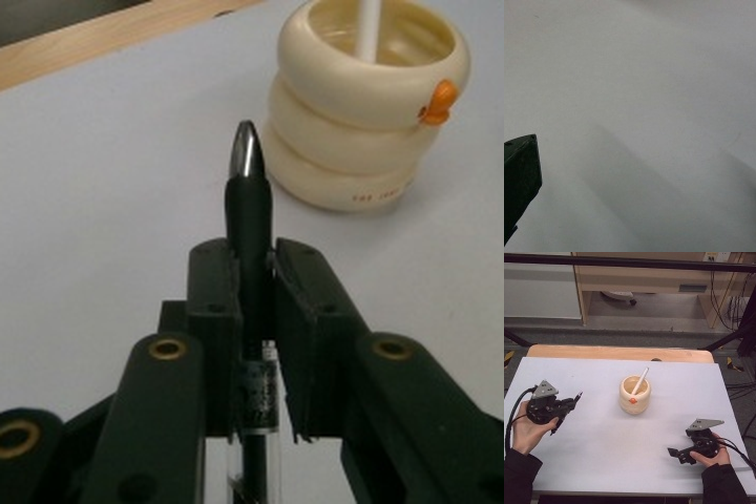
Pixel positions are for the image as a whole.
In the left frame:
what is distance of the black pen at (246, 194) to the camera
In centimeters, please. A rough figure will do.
about 9 cm
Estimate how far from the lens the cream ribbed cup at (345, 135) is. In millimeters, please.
about 249 mm
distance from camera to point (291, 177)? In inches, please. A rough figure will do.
about 11 in
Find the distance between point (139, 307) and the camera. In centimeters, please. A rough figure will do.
about 24 cm
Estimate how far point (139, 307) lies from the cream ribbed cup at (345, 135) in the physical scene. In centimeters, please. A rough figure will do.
about 14 cm
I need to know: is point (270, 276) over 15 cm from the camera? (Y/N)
N
